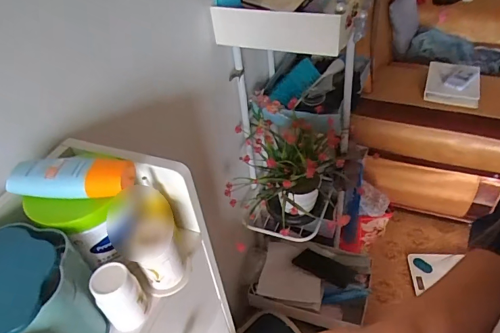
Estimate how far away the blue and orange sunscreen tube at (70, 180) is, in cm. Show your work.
Opposite edges: (7, 178), (135, 177)
Real size ≈ 11.6 cm
Size in the image = √((135 − 7)² + (178 − 177)²) = 128 px
Focal length ≈ 380 px
Depth = focal length × real size / size in the image = 380 × 11.6 / 128 = 34.4 cm
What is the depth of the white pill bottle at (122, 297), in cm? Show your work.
Opposite edges: (100, 266), (140, 327)
Real size ≈ 6.6 cm
Size in the image = √((140 − 100)² + (327 − 266)²) = 73 px
Depth = focal length × real size / size in the image = 380 × 6.6 / 73 = 34.4 cm
